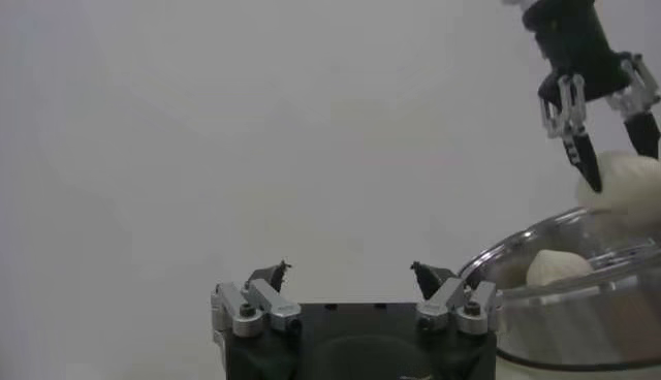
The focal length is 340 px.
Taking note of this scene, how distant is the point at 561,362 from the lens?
0.910ft

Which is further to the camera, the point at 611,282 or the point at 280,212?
the point at 280,212

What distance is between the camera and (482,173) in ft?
2.200

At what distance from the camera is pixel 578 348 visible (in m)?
0.265

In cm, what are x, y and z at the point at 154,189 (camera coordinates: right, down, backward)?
(-33.9, -0.4, -64.4)

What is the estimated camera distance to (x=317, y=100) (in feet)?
2.225

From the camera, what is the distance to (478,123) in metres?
0.685

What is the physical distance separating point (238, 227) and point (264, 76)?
0.302 metres

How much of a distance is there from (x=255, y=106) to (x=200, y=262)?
1.042ft

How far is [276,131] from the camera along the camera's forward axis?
667 millimetres

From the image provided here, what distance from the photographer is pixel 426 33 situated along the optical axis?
70.7 centimetres

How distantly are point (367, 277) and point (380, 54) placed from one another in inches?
17.66

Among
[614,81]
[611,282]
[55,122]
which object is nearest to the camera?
[611,282]

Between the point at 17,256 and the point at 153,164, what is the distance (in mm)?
294

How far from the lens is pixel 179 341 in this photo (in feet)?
2.056

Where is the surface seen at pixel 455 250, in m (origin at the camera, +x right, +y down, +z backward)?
(0.238, 0.113, -0.653)

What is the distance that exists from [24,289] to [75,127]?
1.024ft

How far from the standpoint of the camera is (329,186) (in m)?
0.661

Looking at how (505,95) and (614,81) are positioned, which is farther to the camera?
(505,95)

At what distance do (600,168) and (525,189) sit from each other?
0.383 metres

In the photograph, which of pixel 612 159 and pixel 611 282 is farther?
pixel 612 159

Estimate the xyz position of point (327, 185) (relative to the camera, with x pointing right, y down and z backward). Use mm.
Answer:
(-8, -12, -661)

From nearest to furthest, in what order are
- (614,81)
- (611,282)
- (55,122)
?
(611,282) < (614,81) < (55,122)
